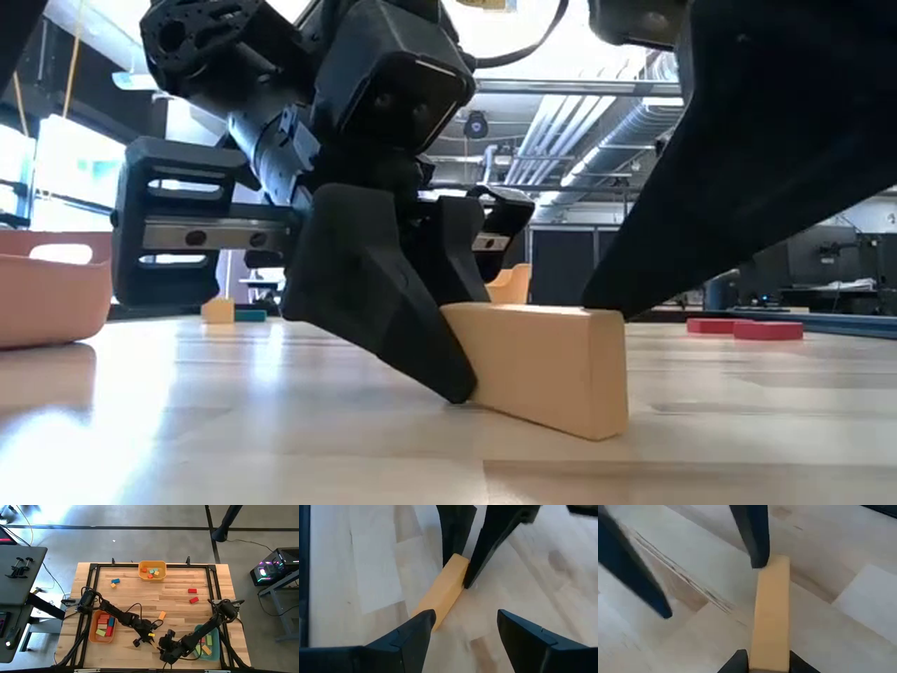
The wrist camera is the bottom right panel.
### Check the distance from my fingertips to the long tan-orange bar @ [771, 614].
1.0 inches.

